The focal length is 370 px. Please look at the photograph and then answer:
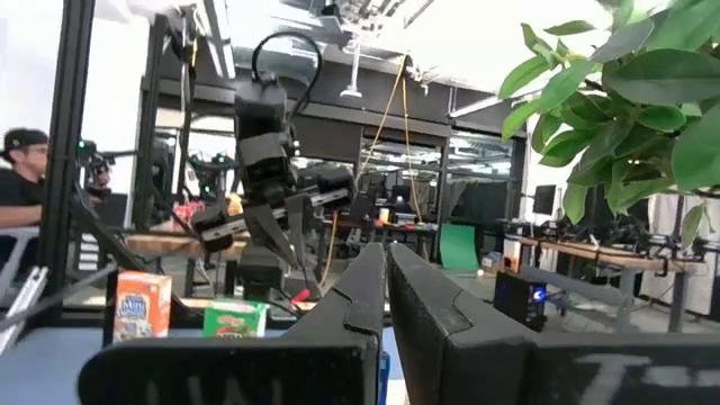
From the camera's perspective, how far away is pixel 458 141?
5301 mm

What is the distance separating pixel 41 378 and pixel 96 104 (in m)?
3.978

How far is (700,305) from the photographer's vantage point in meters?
3.555

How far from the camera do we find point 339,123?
16.524ft

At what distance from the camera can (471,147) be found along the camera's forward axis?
532.8 cm

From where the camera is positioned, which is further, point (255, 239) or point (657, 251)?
point (657, 251)

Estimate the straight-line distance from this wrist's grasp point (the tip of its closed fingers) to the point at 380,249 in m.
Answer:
0.011

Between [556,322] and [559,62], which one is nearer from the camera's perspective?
[559,62]

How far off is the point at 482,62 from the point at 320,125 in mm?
2233

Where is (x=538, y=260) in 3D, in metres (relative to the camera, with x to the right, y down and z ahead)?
(1.990, 0.641, 4.050)

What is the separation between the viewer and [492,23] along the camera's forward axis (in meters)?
3.817

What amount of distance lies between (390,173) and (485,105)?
1721mm

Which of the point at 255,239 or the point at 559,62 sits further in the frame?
the point at 255,239

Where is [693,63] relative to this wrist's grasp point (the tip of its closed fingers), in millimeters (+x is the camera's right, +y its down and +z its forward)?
(132, -77, 45)

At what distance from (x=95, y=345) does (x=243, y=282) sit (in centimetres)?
25.7

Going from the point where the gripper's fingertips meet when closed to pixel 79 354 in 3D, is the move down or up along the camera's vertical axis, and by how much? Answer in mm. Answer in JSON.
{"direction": "down", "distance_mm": 215}

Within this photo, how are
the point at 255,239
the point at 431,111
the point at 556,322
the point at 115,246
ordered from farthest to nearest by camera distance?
the point at 431,111 → the point at 556,322 → the point at 115,246 → the point at 255,239

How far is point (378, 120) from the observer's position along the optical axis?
16.792ft

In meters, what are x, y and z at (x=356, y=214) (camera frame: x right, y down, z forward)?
(-0.026, 0.145, 4.506)

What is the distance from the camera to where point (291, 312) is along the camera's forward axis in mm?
776

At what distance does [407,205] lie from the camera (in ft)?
16.671

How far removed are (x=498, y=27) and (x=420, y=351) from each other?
14.706 ft

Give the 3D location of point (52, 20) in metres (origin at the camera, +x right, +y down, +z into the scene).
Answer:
(-2.837, -1.684, 3.379)

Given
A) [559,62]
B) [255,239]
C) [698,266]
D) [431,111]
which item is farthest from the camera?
[431,111]

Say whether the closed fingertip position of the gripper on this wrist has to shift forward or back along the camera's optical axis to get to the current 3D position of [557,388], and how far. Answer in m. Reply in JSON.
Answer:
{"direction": "back", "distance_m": 0.073}

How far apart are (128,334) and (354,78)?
15.756 feet

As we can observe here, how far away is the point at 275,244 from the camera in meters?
0.384
